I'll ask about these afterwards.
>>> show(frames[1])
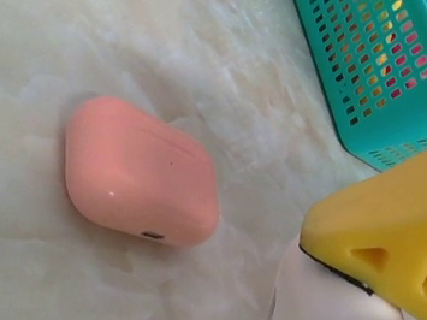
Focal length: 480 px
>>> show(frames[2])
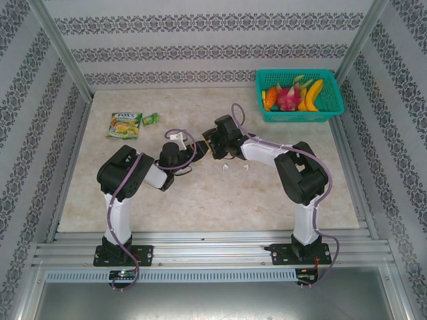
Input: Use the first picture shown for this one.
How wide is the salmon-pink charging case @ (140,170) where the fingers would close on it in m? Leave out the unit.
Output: 0.056
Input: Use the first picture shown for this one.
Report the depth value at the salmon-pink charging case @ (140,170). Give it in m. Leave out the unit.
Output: 0.148
